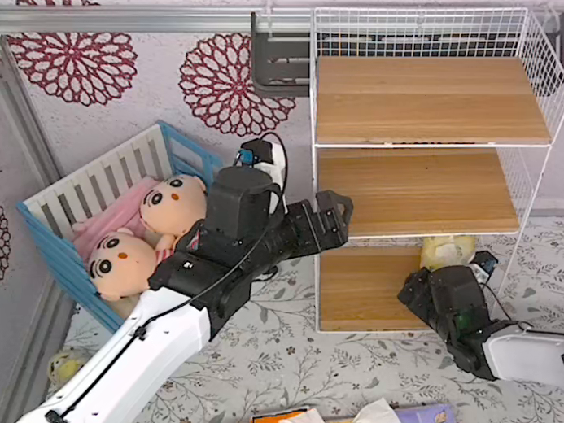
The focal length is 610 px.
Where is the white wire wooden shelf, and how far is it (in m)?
(437, 125), 0.768 m
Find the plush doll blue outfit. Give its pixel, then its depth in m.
(182, 206), 1.023 m
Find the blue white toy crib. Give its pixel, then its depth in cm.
(55, 211), 100.5 cm
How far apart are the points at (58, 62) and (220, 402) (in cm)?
63.4
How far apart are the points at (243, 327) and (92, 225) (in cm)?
32.2
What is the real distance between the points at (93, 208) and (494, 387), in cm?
75.7
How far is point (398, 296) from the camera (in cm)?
96.2
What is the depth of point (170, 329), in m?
0.530
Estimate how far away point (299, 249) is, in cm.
72.0
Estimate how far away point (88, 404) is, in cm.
47.1
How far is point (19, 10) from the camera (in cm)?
94.0
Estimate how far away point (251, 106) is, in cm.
109.7
